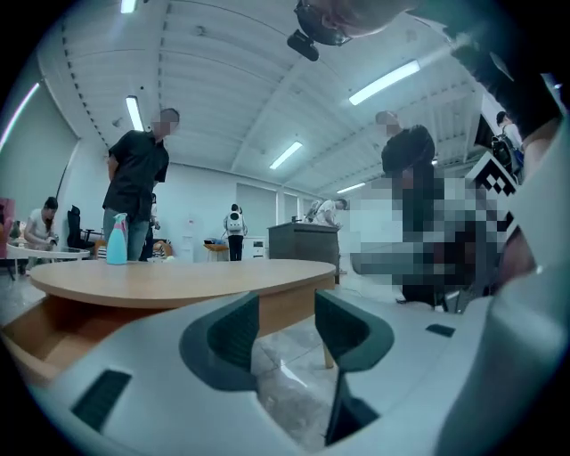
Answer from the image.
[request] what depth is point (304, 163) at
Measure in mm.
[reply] about 3595 millimetres
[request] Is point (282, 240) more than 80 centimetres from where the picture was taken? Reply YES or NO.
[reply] YES
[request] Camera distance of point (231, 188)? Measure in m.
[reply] about 3.682 metres
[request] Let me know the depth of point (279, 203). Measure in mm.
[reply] about 4682 millimetres
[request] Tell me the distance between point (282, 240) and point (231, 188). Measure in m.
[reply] about 3.090 metres
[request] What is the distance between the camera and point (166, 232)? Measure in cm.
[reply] about 252.5 centimetres
